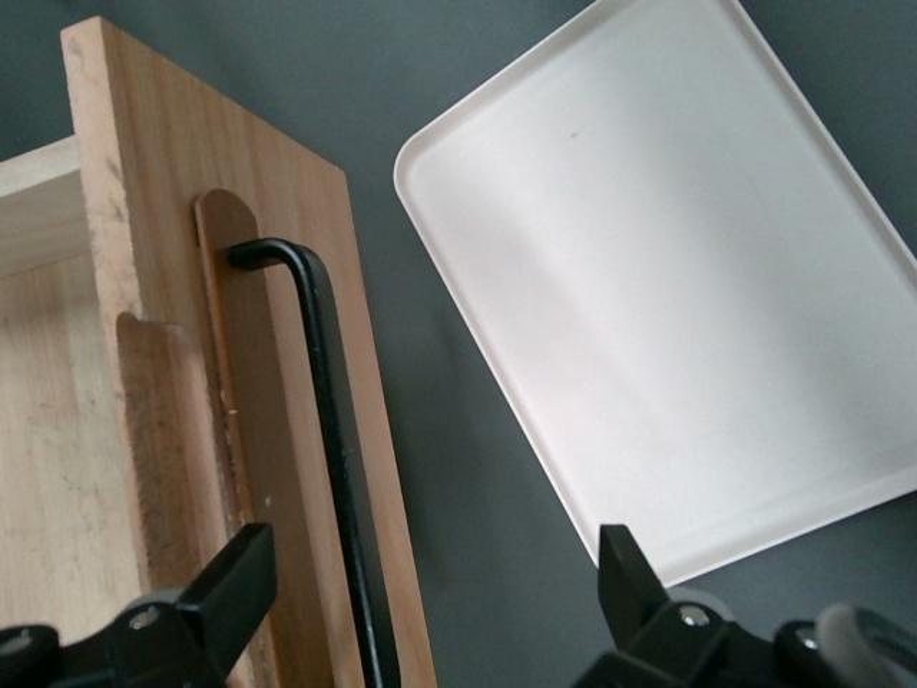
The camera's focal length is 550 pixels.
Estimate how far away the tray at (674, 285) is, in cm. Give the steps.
Real size ~ 39.5 cm
Opposite edges: (554, 33), (817, 528)
Size in pixels = sqrt((817 - 554)**2 + (528 - 33)**2) = 561 px
Depth = focal length * real size / size in pixels = 550 * 39.5 / 561 = 38.7 cm
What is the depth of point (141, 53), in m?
0.17
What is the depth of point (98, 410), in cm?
27.7
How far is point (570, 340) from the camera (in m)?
0.41
